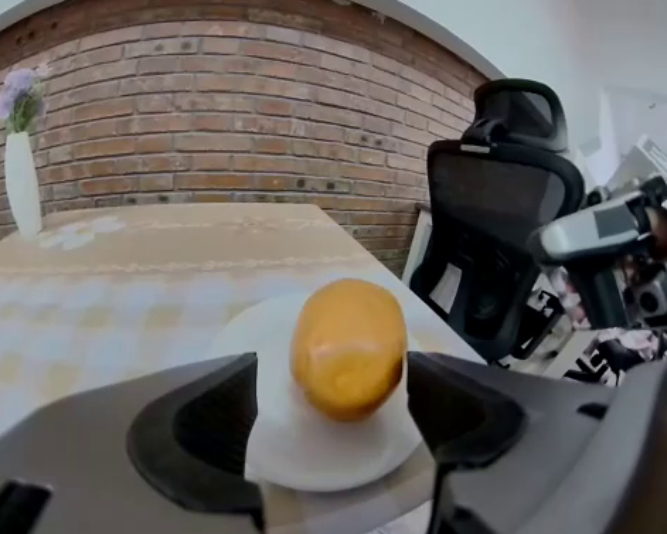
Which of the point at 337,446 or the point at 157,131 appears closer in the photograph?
the point at 337,446

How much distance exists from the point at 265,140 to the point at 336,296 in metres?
0.674

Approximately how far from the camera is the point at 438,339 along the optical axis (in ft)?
0.598

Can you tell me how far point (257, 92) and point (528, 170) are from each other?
0.756 metres

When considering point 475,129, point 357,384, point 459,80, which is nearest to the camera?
point 357,384

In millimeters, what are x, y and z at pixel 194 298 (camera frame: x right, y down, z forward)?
(-139, 33, 194)

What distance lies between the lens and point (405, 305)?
0.228m

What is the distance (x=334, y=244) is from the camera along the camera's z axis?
0.359m

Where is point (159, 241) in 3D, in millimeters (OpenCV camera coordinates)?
(-278, -36, 286)

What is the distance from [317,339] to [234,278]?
7.32 inches

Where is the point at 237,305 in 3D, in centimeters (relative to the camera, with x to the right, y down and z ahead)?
(-9.2, 3.8, 19.6)

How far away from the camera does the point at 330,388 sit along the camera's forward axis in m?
0.079

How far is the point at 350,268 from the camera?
0.290 m

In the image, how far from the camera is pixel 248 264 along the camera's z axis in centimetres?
26.6

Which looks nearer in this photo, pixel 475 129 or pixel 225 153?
pixel 475 129

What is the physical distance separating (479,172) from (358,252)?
17.01 inches

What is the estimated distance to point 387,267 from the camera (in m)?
1.030

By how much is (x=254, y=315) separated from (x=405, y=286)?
0.182 metres

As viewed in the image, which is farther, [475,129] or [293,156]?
[293,156]

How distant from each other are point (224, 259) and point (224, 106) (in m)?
0.545

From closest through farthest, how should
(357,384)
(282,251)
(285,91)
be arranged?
1. (357,384)
2. (282,251)
3. (285,91)

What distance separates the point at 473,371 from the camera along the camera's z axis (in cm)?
6.0

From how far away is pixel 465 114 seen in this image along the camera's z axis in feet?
2.488
